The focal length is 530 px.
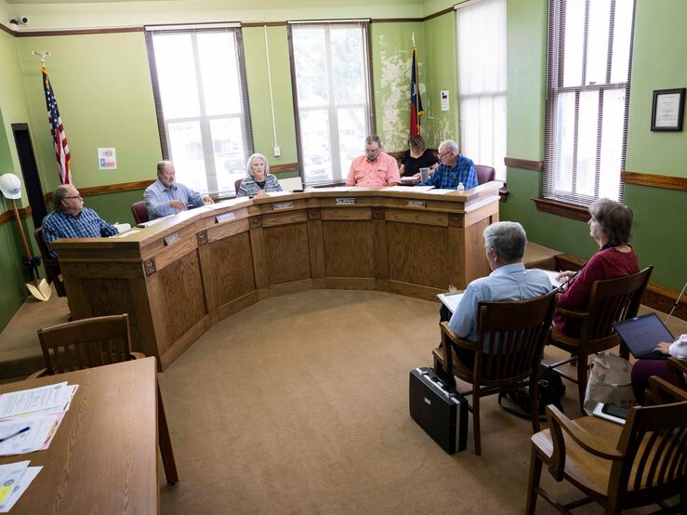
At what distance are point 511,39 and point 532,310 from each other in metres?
4.27

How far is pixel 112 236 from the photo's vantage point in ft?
13.2

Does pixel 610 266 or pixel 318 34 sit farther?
pixel 318 34

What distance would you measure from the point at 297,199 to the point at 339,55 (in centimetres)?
304

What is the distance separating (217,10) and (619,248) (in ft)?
18.3

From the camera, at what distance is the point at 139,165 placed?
260 inches

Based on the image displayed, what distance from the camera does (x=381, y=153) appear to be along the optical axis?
19.4 feet

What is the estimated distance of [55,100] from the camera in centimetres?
597

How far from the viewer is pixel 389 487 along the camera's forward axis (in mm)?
2592

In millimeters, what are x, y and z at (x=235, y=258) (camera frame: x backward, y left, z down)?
(-4816, 988, 13)

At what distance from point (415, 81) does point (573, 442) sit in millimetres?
6134

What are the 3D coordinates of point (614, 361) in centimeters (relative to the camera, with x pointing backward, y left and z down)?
(-270, -137, 53)

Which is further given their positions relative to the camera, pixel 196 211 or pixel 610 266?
pixel 196 211

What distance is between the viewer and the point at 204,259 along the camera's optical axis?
443 cm

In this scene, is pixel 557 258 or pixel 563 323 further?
pixel 557 258

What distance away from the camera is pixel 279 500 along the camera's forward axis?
2.55 meters

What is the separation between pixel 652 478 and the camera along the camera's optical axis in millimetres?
1858

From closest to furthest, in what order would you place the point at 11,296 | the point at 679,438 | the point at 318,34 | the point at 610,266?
1. the point at 679,438
2. the point at 610,266
3. the point at 11,296
4. the point at 318,34

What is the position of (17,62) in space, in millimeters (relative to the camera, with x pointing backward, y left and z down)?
(-5876, 3673, -2192)

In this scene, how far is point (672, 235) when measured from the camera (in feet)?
14.0

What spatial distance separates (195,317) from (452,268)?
222 cm

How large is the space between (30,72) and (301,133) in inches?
130

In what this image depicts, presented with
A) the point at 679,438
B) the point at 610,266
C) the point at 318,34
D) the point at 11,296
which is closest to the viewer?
the point at 679,438
